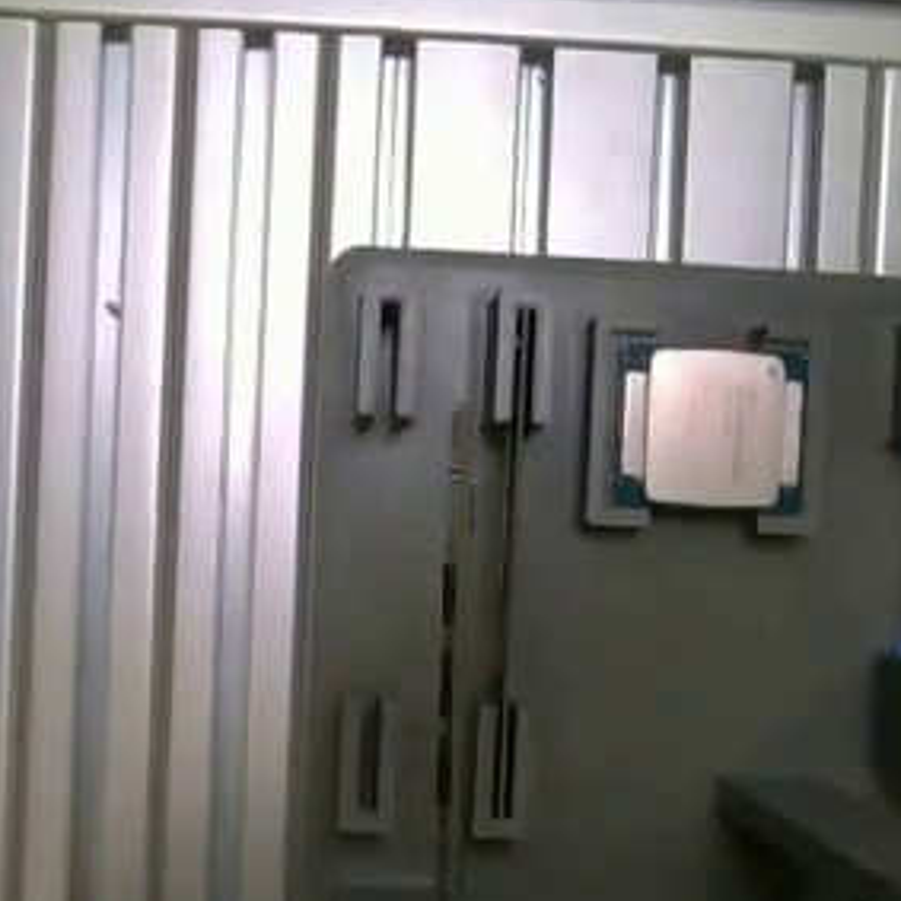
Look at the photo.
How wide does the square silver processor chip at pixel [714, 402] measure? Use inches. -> 1.5
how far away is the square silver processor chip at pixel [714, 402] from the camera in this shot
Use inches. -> 13.4
